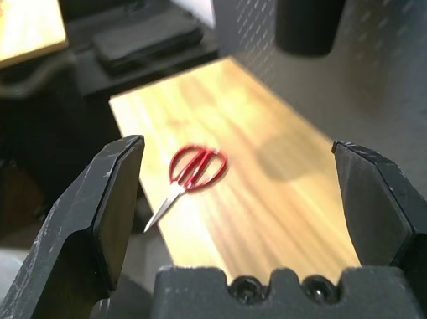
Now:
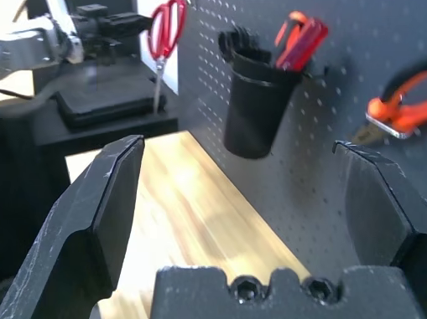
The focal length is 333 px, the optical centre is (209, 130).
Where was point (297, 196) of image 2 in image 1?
[365, 102]
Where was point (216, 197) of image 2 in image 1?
[269, 120]
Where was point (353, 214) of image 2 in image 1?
on the gripper
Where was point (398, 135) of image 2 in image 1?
out of view
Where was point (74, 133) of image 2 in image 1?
[115, 79]
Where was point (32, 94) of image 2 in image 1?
[65, 40]
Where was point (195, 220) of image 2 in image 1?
[250, 145]
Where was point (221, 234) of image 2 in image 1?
[280, 156]
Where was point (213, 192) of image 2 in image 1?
[266, 115]
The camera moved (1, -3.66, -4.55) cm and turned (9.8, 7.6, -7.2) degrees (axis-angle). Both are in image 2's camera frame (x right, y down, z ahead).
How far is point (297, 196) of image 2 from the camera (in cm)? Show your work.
Same point in image 1: (365, 102)
Lens distortion: small
Without the rotation = (365, 102) rotated by (-9.8, -7.6, 7.2) degrees = (313, 175)
Disparity in y = 175 - 196 = -21 px
Pixels from centre = 175 - 130 = 45 px
Depth = (focal length * move down - pixels from centre * move ahead) / disparity = (333 * (-3.66) - 45 * (-4.55)) / (-21) = (-1218.78 - (-204.75)) / (-21) = -1014.03 / (-21) = 48.3 cm
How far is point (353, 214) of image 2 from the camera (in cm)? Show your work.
Same point in image 1: it moves with the camera, so can't triangulate
Depth ~ 10.5 cm
